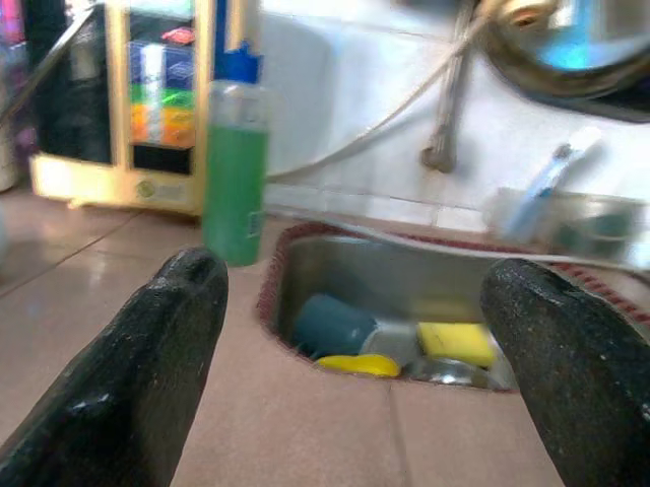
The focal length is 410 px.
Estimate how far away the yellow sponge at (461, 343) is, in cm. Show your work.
Actual size ≈ 10.3 cm
Edges: (420, 341), (492, 346)
Size in pixels = sqrt((492 - 420)^2 + (346 - 341)^2) = 72 px
Distance from the camera = focal length * actual size / size in pixels = 410 * 10.3 / 72 = 58.7 cm
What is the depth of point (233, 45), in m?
0.42
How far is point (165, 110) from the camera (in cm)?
44.0
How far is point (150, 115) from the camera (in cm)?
44.2
